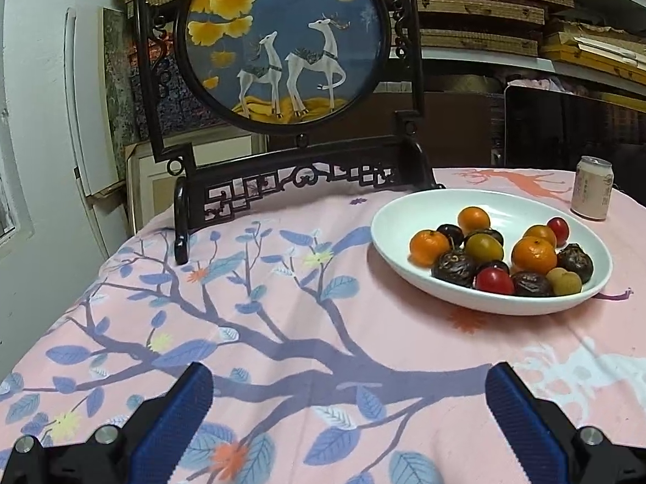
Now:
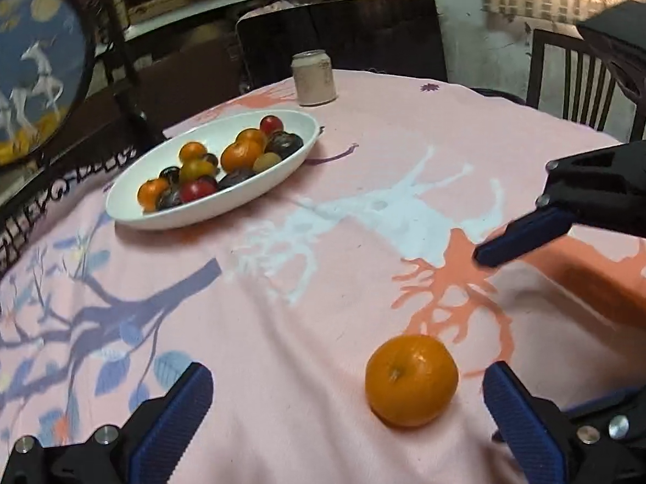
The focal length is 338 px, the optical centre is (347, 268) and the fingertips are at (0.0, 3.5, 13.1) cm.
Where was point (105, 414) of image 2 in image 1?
out of view
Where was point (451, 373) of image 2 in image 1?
out of view
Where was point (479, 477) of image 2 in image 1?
out of view
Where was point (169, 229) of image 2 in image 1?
[443, 300]
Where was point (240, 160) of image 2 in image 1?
[535, 262]
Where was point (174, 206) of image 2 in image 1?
[464, 283]
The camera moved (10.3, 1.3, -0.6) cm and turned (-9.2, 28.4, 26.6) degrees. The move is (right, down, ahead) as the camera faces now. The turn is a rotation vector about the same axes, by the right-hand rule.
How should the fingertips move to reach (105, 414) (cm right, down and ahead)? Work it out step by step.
Match in image 1: out of view, so can't triangulate
Depth by eye ~ 15.6 cm
Right of the camera ~ -15.2 cm
Down from the camera ~ 9.1 cm
Offset = (right, down, depth) - fingertips = (-15.2, 9.1, 15.6) - (0.0, 3.5, 13.1) = (-15.2, 5.6, 2.5) cm
Between the fingers? no
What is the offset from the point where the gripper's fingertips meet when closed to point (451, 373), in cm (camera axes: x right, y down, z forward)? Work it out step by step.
Match in image 1: out of view, so can't triangulate
Depth by eye ~ 13.5 cm
Right of the camera ~ 4.4 cm
Down from the camera ~ 4.5 cm
Offset = (right, down, depth) - fingertips = (4.4, 4.5, 13.5) - (0.0, 3.5, 13.1) = (4.4, 1.0, 0.4) cm
Between the fingers? maybe
